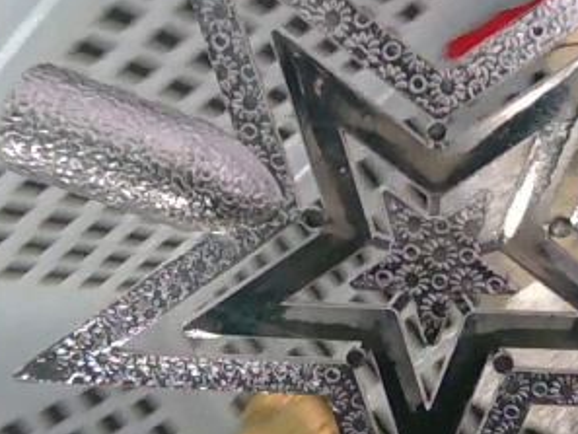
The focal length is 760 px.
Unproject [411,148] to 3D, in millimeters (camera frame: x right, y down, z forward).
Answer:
(13, -7, 78)

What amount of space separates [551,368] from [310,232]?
1.18 inches

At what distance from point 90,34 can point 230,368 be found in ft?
0.351

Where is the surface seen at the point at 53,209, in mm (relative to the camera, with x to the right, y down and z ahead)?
(-61, -2, 212)

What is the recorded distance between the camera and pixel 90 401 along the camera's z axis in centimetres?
24.7

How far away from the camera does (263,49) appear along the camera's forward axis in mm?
81

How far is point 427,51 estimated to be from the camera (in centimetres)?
22.2

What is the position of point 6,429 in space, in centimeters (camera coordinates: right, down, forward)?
(-7.9, 6.0, 22.6)

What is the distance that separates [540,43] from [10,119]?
0.052 m

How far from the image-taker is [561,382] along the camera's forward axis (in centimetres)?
7.8

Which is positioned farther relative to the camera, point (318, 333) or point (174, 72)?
point (174, 72)

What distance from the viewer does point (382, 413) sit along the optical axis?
8.5cm

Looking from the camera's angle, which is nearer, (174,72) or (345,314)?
(345,314)

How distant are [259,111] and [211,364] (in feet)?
0.095

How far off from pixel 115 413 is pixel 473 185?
0.198 metres

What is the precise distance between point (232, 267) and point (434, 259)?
0.075 feet

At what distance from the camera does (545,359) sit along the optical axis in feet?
0.258

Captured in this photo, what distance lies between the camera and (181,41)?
7.28 inches

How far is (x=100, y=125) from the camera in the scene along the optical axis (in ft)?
0.258

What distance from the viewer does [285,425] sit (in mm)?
239

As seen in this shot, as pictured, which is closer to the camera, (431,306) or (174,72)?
(431,306)
